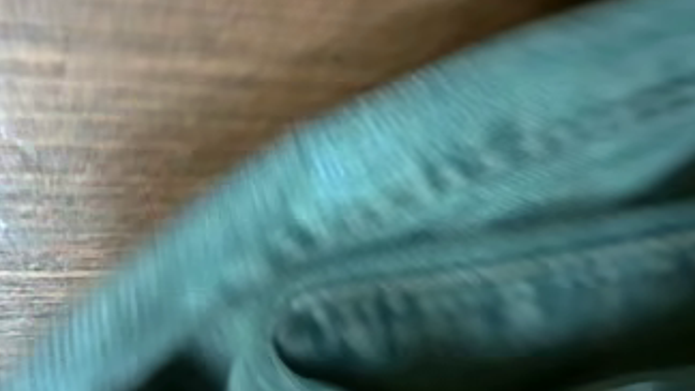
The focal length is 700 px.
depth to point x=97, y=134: 3.4 inches
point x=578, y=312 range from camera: 3.8 inches
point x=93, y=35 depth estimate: 3.2 inches
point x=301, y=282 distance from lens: 3.6 inches
